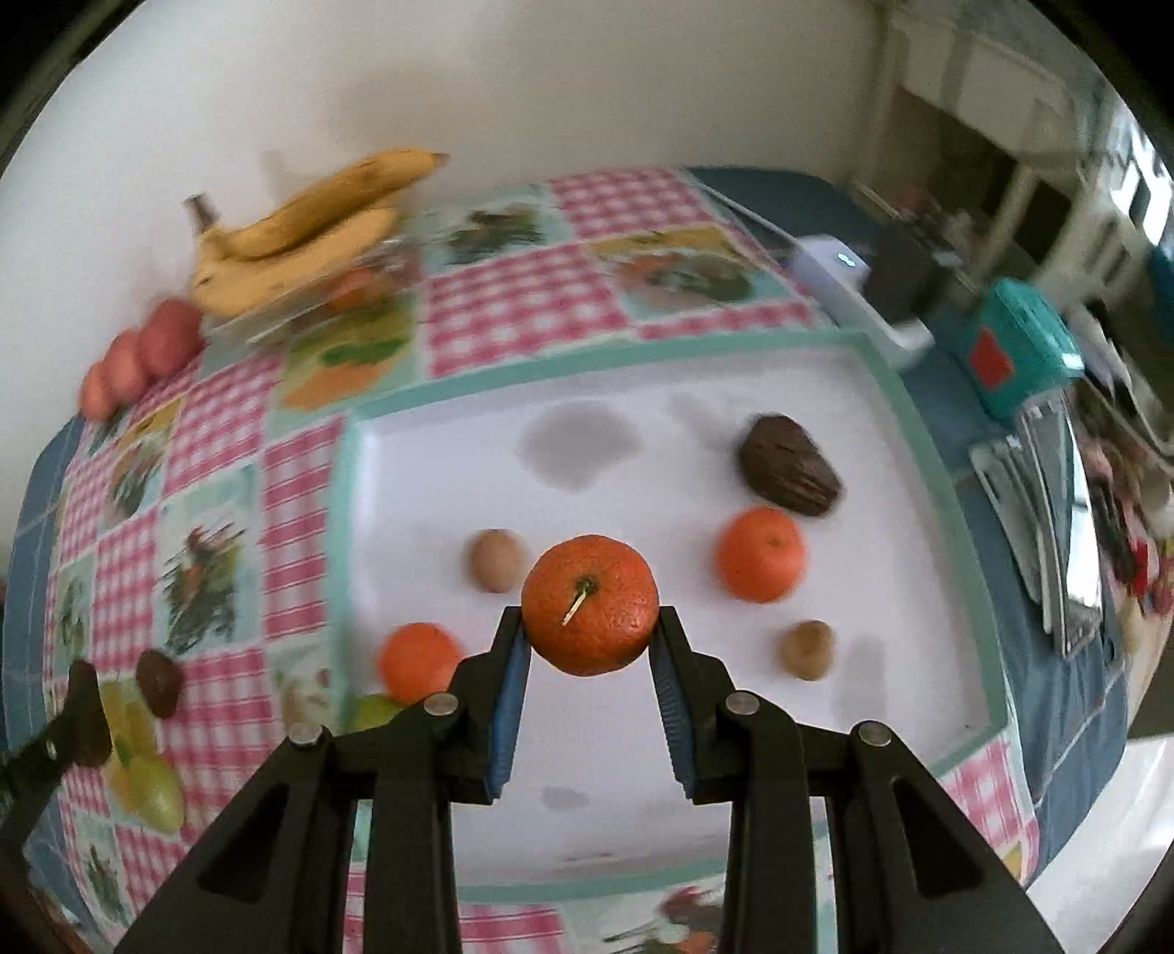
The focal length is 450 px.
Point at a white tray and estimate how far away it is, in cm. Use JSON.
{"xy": [871, 612], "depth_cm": 17.6}
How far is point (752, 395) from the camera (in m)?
0.226
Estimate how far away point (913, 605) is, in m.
0.175
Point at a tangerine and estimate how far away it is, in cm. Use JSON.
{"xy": [591, 613], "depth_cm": 9.8}
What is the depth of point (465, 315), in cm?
26.4
